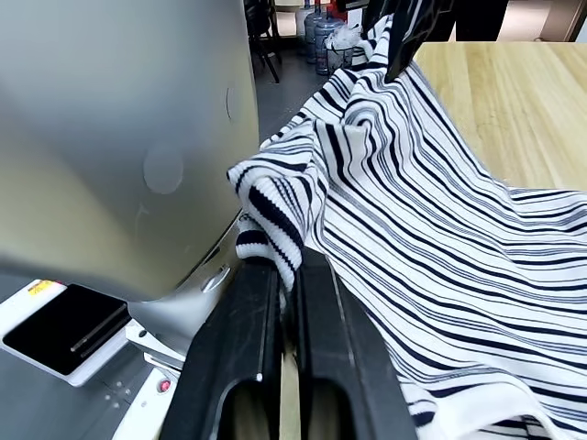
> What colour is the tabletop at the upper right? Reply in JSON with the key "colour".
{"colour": "light wood brown"}
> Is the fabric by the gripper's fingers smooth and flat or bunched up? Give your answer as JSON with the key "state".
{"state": "bunched up"}
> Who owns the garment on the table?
The photo doesn't show who owns it, so I can't tell.
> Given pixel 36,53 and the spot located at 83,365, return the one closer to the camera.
pixel 36,53
